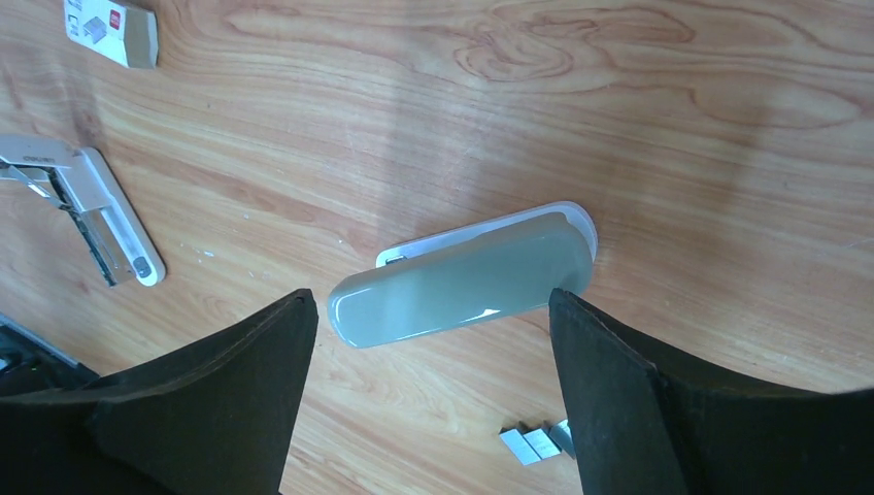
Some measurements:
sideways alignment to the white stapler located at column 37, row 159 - Left 9.7 in.
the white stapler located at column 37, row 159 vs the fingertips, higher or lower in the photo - Higher.
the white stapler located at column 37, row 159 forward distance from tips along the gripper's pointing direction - 5.4 in.
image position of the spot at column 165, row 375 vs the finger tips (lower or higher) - Lower.
